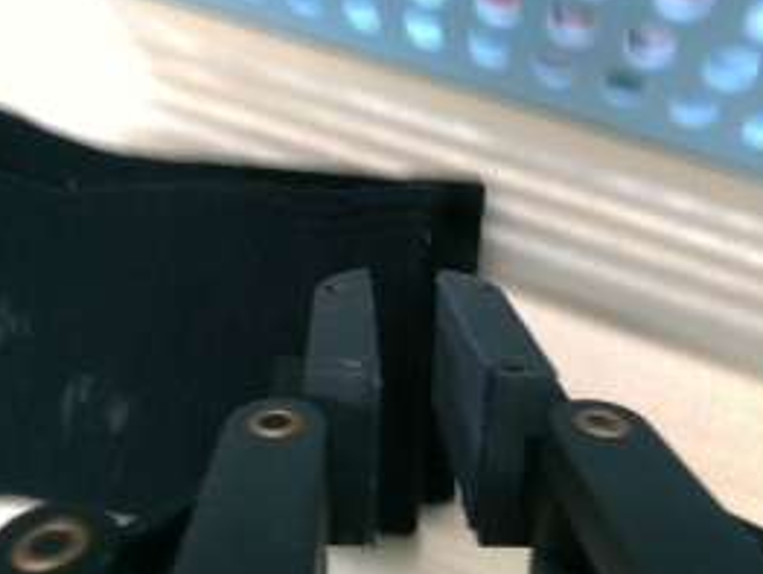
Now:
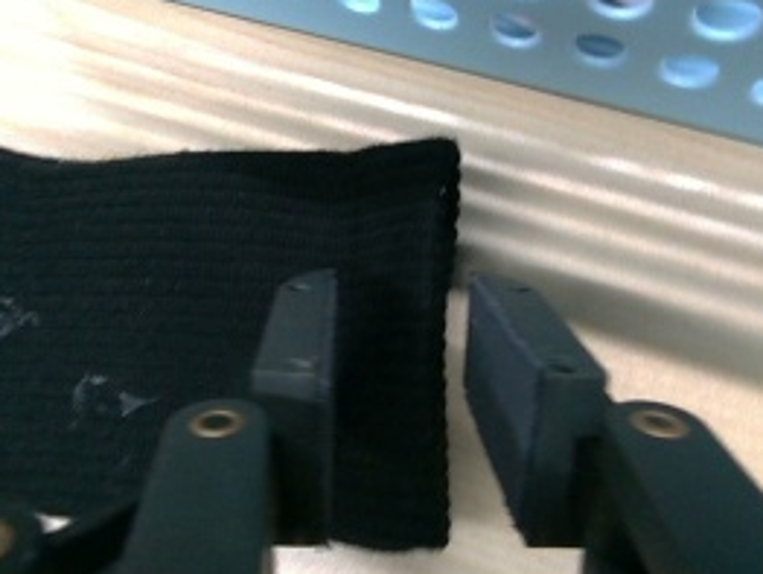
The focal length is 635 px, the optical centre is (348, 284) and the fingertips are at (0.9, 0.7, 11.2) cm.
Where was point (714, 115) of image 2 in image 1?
[717, 148]
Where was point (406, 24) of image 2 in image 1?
[463, 62]
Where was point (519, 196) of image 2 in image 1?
[544, 207]
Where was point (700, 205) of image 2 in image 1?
[695, 220]
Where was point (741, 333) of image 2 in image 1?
[726, 329]
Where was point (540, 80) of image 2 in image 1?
[566, 113]
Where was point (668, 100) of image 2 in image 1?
[678, 133]
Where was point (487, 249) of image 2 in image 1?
[515, 249]
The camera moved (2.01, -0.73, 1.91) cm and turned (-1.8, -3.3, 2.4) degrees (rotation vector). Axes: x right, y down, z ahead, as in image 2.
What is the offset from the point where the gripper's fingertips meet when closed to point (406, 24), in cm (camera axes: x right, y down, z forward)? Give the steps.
Same point in image 1: (463, 62)
Lens distortion: small
Corrected for the turn = (463, 62) rotated by (1.8, 3.3, -2.4) degrees = (493, 31)
Parallax in x = 493 - 406 = 87 px
Pixels from centre = 493 - 348 = 145 px
Depth = (focal length × move right - pixels from centre × move ahead) / parallax = (635 × 2.01 - 145 × 1.91) / 87 = (1276.35 - 276.95) / 87 = 999.4 / 87 = 11.5 cm
Right of the camera = (x - centre x) × depth / focal length = (406 - 348) × 11.5 / 635 = 1.1 cm
Down from the camera = (y - centre y) × depth / focal length = (24 - 284) × 11.5 / 635 = -4.7 cm
Offset = (right, down, depth) - fingertips = (1.1, -4.7, 11.5) - (0.9, 0.7, 11.2) = (0.2, -5.4, 0.3) cm
If I closed now, would that point be between the fingertips? no
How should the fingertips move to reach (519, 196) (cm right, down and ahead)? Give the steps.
Same point in image 1: (544, 207)
Lens distortion: small
Corrected for the turn = (544, 207) rotated by (1.8, 3.3, -2.4) degrees = (582, 176)
Parallax in x = 582 - 519 = 63 px
Pixels from centre = 582 - 348 = 234 px
Depth = (focal length × move right - pixels from centre × move ahead) / parallax = (635 × 2.01 - 234 × 1.91) / 63 = (1276.35 - 446.94) / 63 = 829.41 / 63 = 13.2 cm
Right of the camera = (x - centre x) × depth / focal length = (519 - 348) × 13.2 / 635 = 3.6 cm
Down from the camera = (y - centre y) × depth / focal length = (196 - 284) × 13.2 / 635 = -1.8 cm
Offset = (right, down, depth) - fingertips = (3.6, -1.8, 13.2) - (0.9, 0.7, 11.2) = (2.7, -2.5, 2.0) cm
If I closed now, would that point be between the fingertips? no
